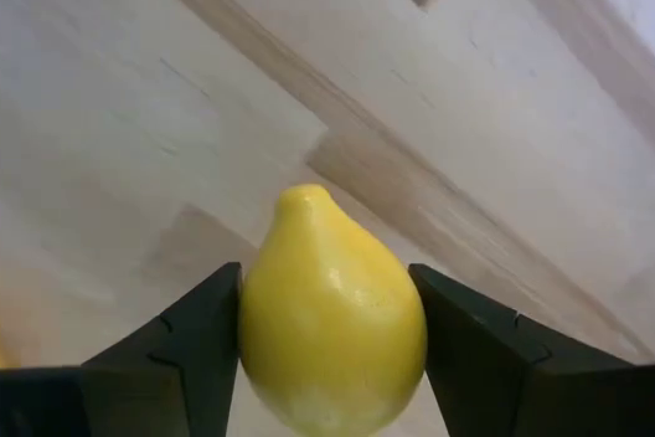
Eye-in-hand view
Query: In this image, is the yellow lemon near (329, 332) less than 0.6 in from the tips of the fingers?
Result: no
